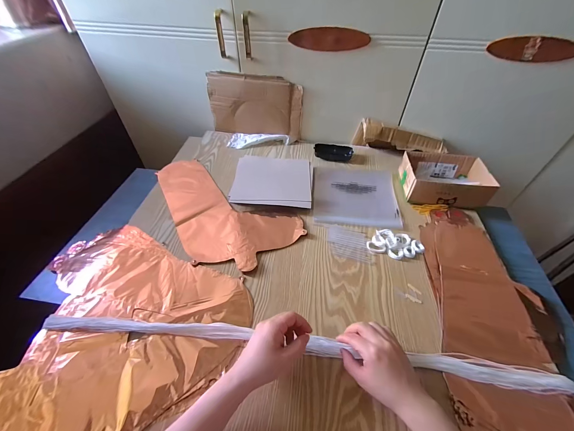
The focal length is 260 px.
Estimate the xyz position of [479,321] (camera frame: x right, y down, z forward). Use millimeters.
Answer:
(326, 180, 433)

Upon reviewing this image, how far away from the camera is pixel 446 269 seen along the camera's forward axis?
498 millimetres

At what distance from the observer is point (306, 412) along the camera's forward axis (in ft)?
1.158

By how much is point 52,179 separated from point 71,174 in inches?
3.02

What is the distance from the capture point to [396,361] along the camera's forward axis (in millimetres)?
331

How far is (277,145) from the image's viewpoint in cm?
80.9

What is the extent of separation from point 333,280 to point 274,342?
0.195 meters

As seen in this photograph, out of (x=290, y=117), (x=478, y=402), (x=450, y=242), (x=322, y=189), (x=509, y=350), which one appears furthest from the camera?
(x=290, y=117)

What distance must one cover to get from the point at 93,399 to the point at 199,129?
1.063 m

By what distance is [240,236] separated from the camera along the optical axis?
0.550 m

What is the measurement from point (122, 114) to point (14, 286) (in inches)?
24.89

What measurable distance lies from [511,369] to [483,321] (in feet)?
0.232

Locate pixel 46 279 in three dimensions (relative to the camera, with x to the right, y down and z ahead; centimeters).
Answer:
(-47.2, 12.6, 50.0)

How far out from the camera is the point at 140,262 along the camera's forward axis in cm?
50.6

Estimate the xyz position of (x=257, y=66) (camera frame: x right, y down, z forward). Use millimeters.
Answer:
(-80, -403, 690)

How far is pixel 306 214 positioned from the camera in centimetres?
59.9

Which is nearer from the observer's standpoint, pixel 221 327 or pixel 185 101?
pixel 221 327

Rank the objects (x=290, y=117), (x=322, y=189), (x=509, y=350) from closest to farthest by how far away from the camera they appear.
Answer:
1. (x=509, y=350)
2. (x=322, y=189)
3. (x=290, y=117)

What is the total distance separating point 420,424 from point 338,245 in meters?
0.306

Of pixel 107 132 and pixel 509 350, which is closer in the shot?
pixel 509 350

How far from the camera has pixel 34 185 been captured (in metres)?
0.727

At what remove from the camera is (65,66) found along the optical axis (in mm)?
969

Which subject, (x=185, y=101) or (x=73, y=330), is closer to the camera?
(x=73, y=330)
